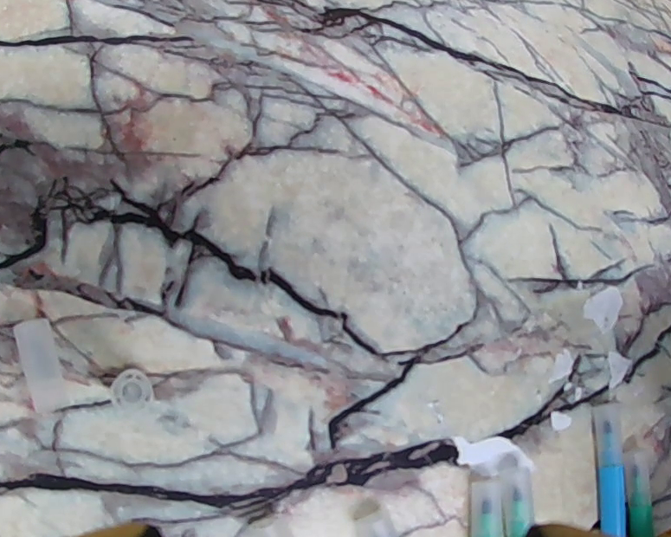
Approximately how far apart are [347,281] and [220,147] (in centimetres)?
8.3

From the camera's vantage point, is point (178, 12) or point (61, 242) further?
point (178, 12)

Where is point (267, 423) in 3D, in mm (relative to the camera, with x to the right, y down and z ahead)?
(-29, 64, 234)

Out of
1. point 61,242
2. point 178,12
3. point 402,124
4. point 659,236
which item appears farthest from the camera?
point 659,236

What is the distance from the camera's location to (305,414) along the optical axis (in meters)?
0.240

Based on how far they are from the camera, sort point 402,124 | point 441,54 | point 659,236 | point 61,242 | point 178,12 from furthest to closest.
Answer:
point 659,236, point 441,54, point 402,124, point 178,12, point 61,242

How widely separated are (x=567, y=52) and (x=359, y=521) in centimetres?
31.9

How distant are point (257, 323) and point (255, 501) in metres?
0.075

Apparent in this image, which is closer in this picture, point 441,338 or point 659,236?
point 441,338

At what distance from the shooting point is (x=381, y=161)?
278 millimetres

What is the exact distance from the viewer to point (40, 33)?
0.757 feet

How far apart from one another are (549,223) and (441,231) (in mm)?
74

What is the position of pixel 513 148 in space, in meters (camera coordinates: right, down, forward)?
(0.100, -0.068, 0.312)

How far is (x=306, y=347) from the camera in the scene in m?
0.247

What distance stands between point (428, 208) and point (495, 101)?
0.286ft

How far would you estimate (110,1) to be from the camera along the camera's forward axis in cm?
24.6

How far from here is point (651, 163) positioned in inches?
14.16

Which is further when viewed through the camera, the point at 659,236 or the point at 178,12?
the point at 659,236

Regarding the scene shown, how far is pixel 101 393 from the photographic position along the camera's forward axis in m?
0.212

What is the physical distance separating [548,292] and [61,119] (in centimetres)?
25.9

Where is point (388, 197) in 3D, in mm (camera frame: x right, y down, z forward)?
(25, -34, 276)

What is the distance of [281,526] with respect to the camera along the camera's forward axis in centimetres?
22.5

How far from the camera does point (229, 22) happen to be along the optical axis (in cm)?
26.6
